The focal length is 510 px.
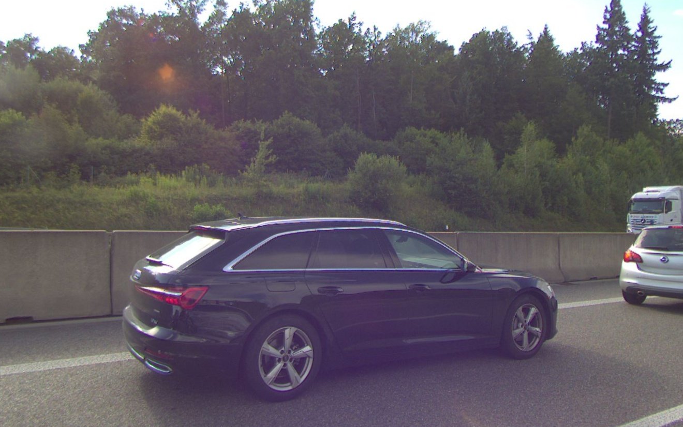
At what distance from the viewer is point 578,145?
2447 inches

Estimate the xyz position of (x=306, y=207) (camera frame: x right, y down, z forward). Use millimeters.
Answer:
(-2467, -409, 34967)

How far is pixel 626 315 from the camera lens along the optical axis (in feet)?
29.2

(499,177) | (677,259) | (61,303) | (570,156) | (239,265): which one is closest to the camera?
(239,265)

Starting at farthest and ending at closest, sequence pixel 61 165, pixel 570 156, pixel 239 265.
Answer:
pixel 570 156, pixel 61 165, pixel 239 265

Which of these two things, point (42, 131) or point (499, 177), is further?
point (499, 177)

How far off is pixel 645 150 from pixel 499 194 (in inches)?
1421

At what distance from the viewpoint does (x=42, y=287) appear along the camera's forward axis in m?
6.63

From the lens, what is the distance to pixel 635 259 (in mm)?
9395

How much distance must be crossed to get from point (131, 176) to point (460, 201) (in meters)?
26.2

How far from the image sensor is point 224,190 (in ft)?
107

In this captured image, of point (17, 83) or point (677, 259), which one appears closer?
point (677, 259)

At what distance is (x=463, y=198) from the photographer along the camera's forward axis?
4291 cm

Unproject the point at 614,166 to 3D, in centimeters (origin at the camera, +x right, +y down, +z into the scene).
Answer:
(3279, -542, 6395)

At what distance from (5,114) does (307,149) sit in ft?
75.7

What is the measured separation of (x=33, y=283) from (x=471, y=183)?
3893cm

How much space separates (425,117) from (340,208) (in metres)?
39.9

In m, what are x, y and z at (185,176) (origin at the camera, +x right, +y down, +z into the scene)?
(-11.18, -2.55, 35.74)

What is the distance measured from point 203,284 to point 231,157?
38.0 metres

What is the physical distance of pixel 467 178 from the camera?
152 ft

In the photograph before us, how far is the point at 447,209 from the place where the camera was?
1652 inches

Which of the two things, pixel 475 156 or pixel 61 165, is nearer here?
pixel 61 165

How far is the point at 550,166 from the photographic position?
52901mm
